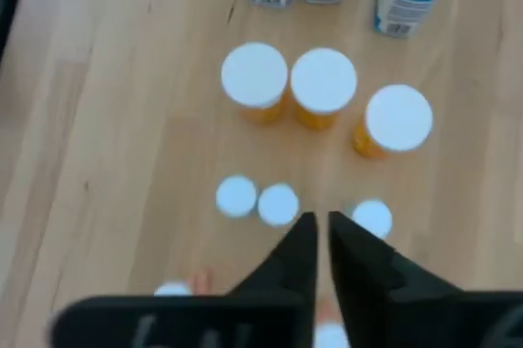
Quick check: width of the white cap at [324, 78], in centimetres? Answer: Something like 4.2 centimetres.
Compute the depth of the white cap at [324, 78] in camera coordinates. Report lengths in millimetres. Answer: I'd estimate 205 millimetres.
